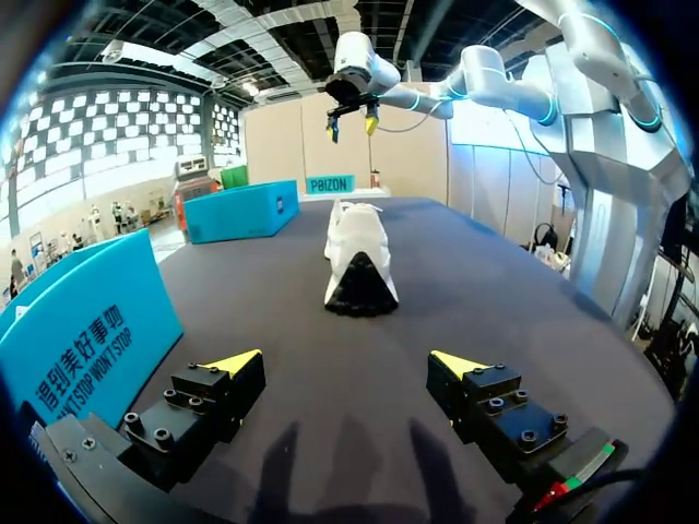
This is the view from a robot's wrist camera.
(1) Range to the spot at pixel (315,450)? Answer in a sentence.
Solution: It's about 0.12 m away.
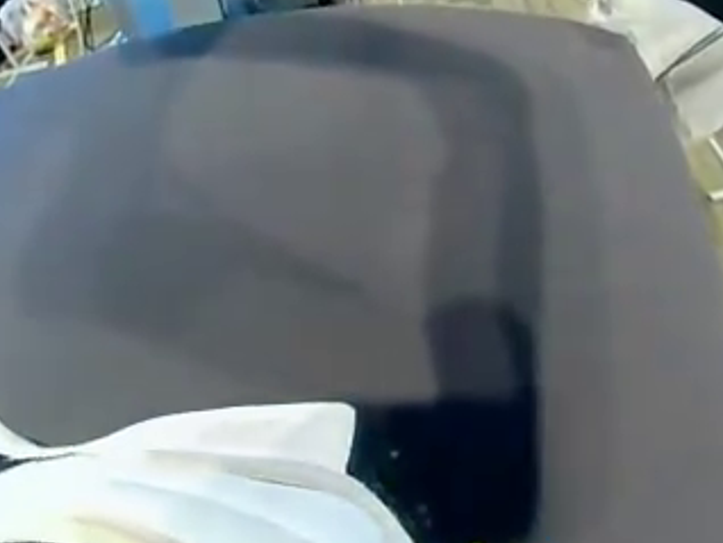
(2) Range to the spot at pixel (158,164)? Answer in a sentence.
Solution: It's about 0.47 m away.
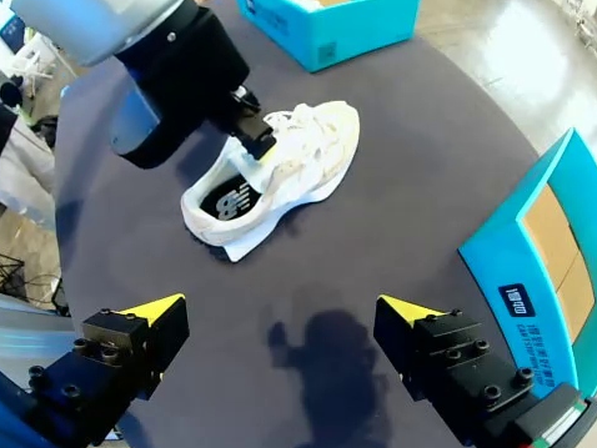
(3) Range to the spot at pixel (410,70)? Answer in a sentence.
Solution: It's about 0.45 m away.
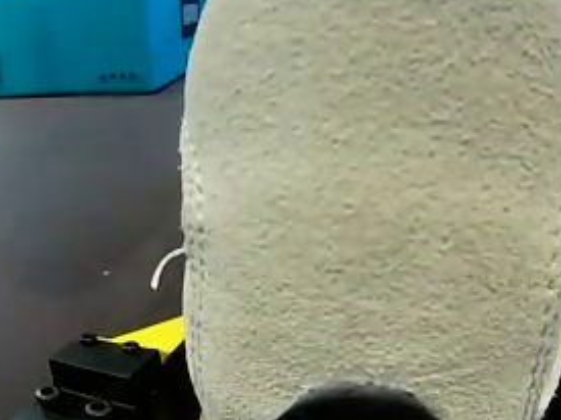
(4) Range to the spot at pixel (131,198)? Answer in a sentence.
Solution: It's about 0.24 m away.
